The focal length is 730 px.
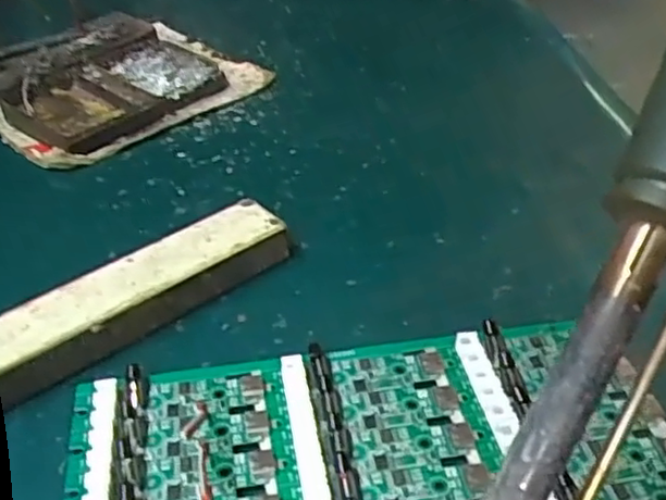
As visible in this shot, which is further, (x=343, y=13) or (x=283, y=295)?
(x=343, y=13)

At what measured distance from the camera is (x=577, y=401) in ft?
0.539

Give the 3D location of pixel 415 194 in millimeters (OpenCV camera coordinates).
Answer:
(39, -27, 349)

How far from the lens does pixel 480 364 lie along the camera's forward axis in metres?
0.252

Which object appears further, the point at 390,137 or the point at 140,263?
the point at 390,137

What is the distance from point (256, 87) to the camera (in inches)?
17.03

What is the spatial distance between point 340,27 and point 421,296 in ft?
0.916

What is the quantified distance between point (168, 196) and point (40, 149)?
3.08 inches

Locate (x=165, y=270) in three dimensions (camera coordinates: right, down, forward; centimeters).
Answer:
(-6.4, 0.8, 27.6)

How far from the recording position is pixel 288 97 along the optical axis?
16.64 inches

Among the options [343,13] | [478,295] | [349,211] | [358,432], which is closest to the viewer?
[358,432]

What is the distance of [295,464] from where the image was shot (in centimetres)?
22.4

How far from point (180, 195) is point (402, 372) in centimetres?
15.4

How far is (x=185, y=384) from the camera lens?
25.0cm

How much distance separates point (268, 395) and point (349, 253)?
0.290 ft

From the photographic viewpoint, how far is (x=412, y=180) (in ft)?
1.168

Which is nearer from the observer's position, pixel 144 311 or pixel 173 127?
pixel 144 311

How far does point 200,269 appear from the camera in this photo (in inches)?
11.02

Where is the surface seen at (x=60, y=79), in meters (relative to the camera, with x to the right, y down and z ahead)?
(-0.154, -0.096, 0.409)

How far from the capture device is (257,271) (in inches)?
11.71

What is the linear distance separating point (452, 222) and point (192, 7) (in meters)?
0.319

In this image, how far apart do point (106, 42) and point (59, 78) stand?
4.1 cm

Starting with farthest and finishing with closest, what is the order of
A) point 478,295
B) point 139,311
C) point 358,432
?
point 478,295, point 139,311, point 358,432
